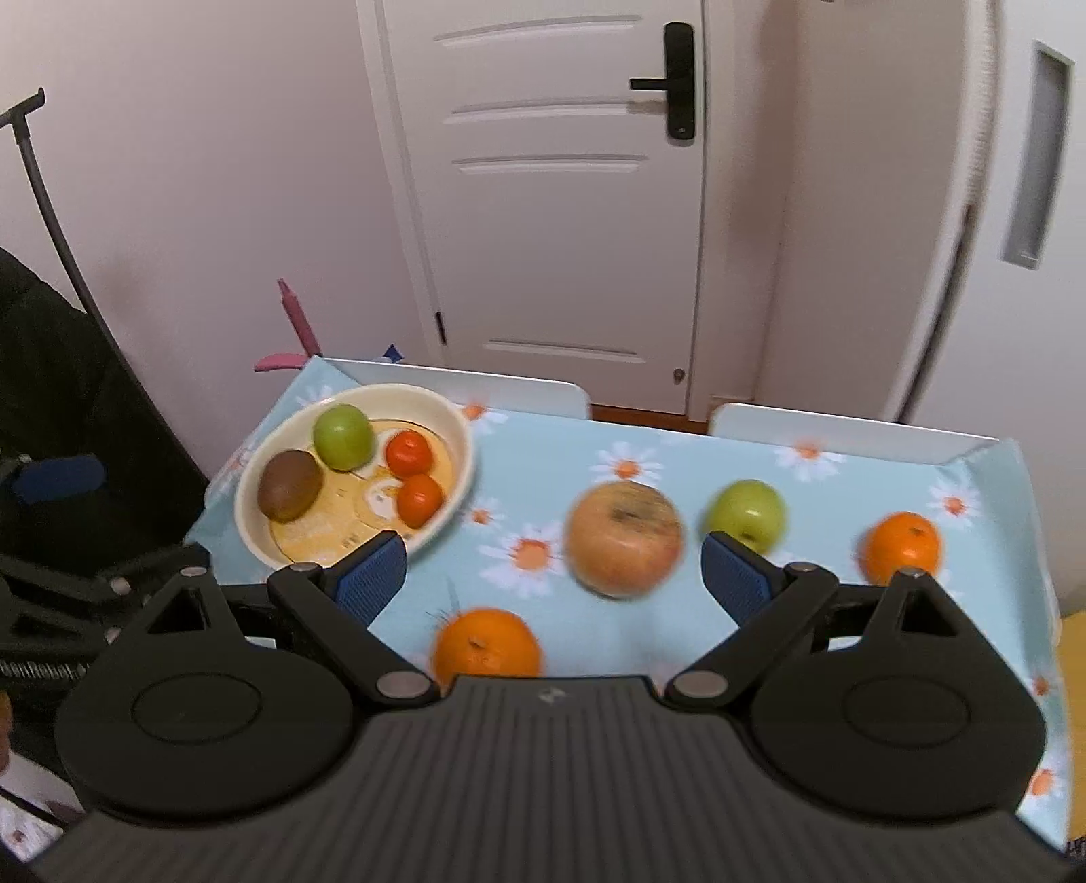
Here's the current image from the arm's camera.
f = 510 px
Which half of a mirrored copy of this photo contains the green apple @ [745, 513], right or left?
Left
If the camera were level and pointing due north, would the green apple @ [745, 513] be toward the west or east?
East
